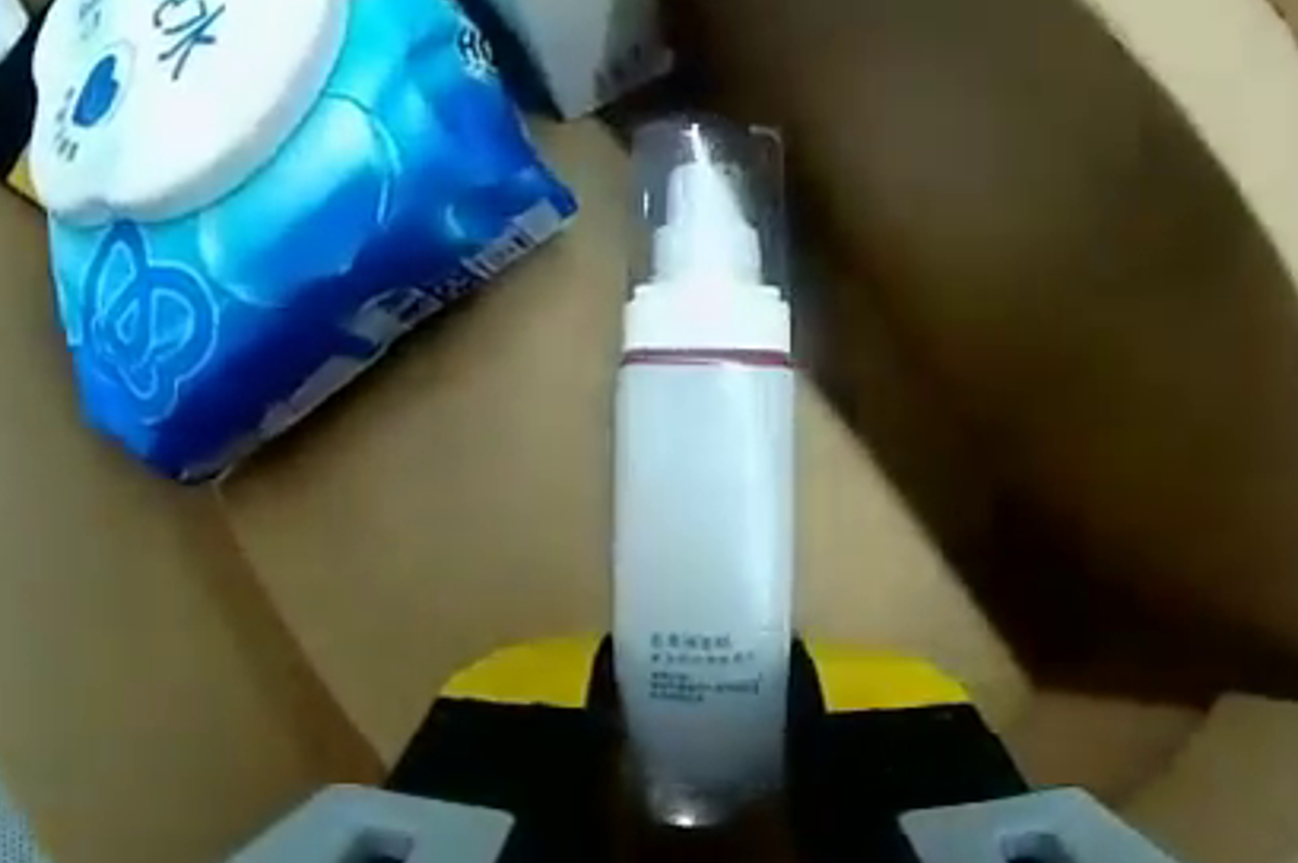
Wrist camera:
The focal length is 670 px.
(1) Would the wipes pack appear on the left or right if this photo were shown mirrored?
Solution: right
(2) Shifting the bottle seen at [696, 487] which way, right or left in the camera view, would widen the horizontal gap between it and the wipes pack?
Solution: right
